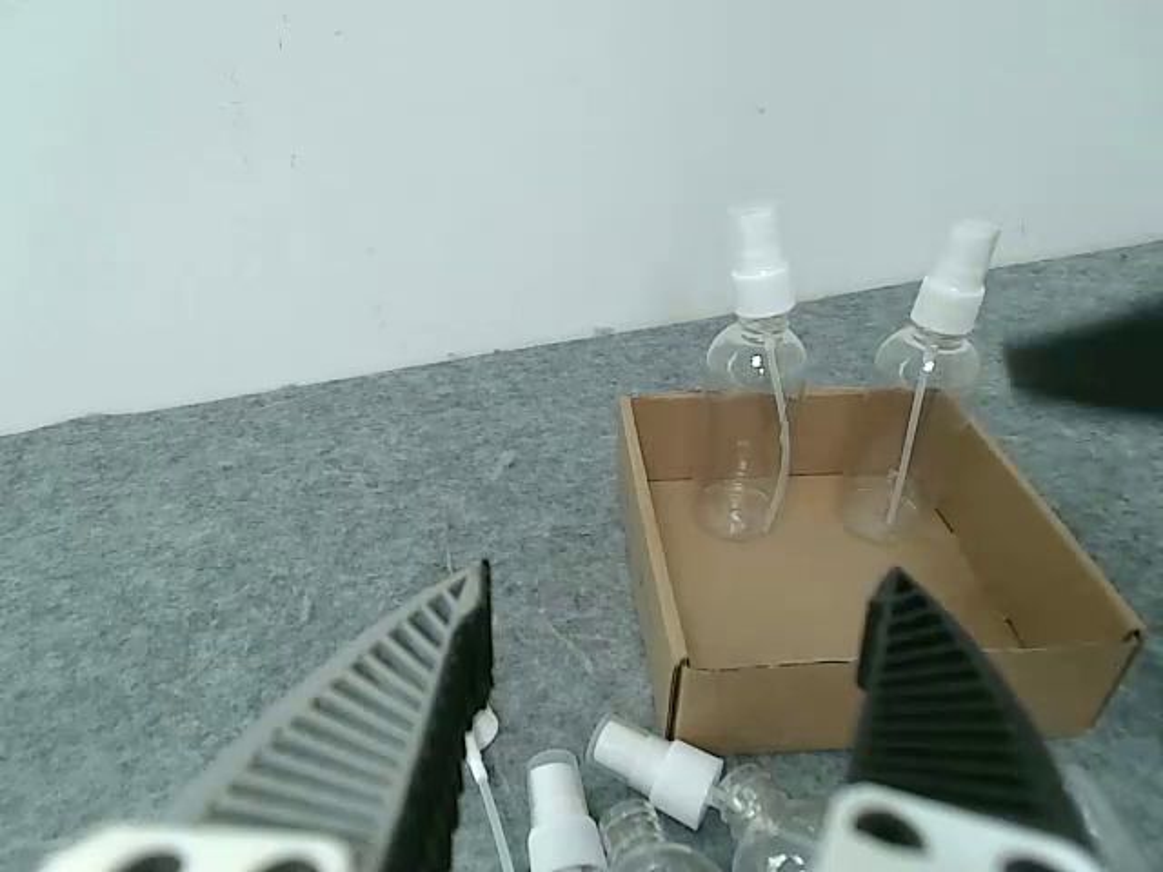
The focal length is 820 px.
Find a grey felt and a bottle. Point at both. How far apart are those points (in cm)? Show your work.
Grey felt: pixel (195, 553), depth: about 37.1 cm
Bottle: pixel (927, 367), depth: about 34.0 cm
Offset in the image plane: about 32.7 cm
Depth offset = 37.1 - 34.0 = 3.1 cm
Total distance = sqrt(offset in the image plane^2 + depth offset^2) = sqrt(32.7^2 + 3.1^2) = 32.8 cm
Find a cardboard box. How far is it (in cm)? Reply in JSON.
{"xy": [753, 625], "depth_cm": 33.5}
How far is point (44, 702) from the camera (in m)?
0.306
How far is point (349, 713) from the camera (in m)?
0.091
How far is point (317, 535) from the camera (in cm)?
37.9
